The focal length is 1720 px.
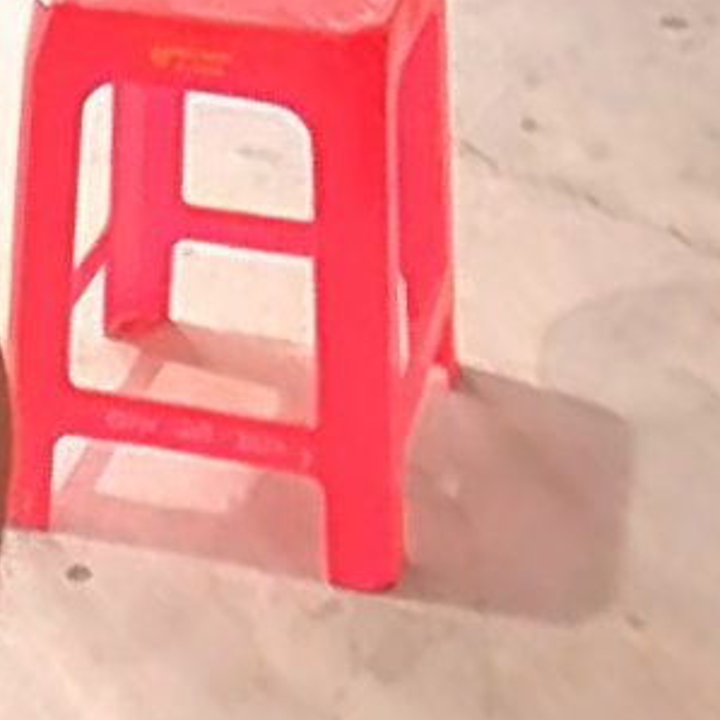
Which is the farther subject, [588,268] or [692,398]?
[588,268]

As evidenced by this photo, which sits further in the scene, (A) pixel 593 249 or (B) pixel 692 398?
(A) pixel 593 249

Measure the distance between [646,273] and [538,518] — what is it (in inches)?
17.33

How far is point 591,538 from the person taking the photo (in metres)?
1.390

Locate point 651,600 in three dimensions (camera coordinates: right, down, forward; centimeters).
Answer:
(22.2, 18.3, 135.1)

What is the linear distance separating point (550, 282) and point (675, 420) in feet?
0.842

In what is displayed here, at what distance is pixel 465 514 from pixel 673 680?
22.7cm

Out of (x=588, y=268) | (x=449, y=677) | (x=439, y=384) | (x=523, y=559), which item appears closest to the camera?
(x=449, y=677)

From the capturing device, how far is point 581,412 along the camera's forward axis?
153.1 cm

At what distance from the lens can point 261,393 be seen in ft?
5.067

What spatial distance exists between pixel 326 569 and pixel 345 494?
78mm

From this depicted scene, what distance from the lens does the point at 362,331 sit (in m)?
1.258

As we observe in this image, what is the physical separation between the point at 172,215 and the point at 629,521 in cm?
49.2

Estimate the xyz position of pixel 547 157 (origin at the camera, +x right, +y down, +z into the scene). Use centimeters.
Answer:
(21.8, -23.5, 201.1)

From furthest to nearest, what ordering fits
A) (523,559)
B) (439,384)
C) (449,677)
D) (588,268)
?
1. (588,268)
2. (439,384)
3. (523,559)
4. (449,677)

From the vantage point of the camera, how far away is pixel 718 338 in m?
1.642

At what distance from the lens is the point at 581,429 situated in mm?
1511

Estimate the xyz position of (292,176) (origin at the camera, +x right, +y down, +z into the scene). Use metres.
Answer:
(-0.075, -0.205, 1.920)

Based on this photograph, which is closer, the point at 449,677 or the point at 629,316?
the point at 449,677

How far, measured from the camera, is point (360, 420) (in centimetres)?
128.0

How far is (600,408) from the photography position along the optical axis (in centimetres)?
154.4

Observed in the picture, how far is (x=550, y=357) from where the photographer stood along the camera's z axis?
1.637m

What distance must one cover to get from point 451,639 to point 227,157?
2.719 ft
